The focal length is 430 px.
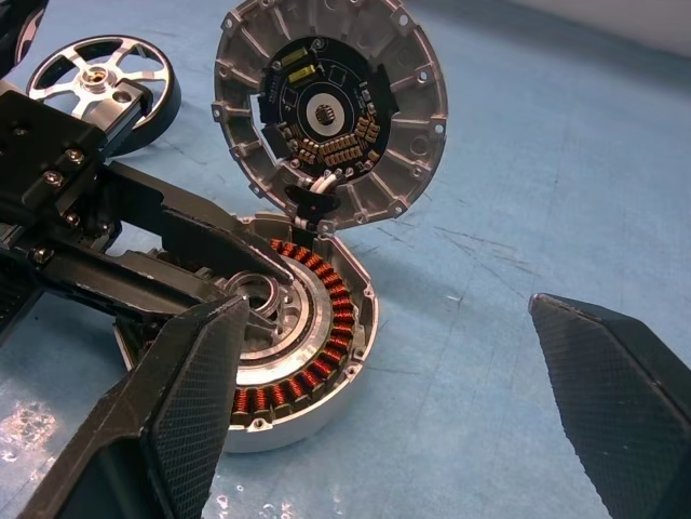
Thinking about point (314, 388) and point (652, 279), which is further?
point (652, 279)

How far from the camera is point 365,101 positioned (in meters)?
0.15

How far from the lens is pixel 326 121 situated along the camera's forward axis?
0.16 meters

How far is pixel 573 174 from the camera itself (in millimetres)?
308

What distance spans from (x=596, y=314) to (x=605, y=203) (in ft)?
0.82

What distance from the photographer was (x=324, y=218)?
0.18 m

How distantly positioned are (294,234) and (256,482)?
0.331 ft

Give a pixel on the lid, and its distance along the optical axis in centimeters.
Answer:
(326, 108), 16.1 centimeters

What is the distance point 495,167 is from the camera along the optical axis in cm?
30.3

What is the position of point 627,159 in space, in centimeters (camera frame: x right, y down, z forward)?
(22.5, -7.7, 32.8)

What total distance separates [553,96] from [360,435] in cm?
35.4

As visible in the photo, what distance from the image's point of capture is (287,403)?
0.15 m

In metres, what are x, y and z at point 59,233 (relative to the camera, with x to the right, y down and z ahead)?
(-0.092, -0.008, 0.139)

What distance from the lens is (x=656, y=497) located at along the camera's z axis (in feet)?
0.21

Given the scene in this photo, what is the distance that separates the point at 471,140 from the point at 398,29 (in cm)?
20.6

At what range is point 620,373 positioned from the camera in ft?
0.24

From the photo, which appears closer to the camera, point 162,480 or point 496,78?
point 162,480

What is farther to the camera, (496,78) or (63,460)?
(496,78)
